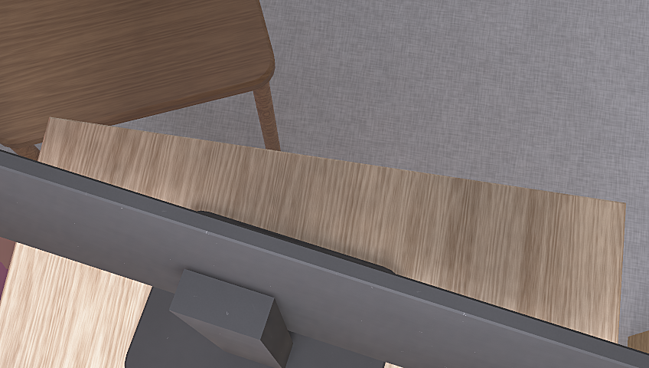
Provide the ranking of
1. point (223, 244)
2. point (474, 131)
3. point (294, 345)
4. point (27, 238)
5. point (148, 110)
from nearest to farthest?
1. point (223, 244)
2. point (27, 238)
3. point (294, 345)
4. point (148, 110)
5. point (474, 131)

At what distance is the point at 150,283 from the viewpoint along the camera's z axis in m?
0.642

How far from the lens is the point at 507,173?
168.0 cm

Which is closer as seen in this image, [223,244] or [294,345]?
[223,244]

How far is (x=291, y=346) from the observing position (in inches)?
28.66

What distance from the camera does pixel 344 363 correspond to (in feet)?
2.390

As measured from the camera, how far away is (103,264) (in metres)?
0.616

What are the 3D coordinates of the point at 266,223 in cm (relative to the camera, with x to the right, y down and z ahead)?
(-5.4, 3.7, 77.4)

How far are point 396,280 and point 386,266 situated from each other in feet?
1.368

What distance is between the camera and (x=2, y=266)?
1.152 metres

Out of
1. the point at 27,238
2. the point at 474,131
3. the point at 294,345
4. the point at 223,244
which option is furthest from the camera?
the point at 474,131

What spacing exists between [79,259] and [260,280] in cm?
25.6

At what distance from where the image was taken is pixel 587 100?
172.4 centimetres

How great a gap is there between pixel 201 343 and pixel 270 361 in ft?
0.356

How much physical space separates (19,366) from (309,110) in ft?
3.474

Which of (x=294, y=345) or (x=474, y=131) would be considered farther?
(x=474, y=131)

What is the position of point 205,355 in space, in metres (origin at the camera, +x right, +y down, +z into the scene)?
(-0.105, 0.151, 0.731)

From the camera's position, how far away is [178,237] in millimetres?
388

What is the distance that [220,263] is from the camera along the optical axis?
1.394ft

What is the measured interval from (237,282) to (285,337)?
0.175 meters

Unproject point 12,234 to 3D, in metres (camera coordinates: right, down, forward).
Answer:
(-0.235, 0.038, 0.625)

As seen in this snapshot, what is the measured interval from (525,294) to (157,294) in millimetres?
333
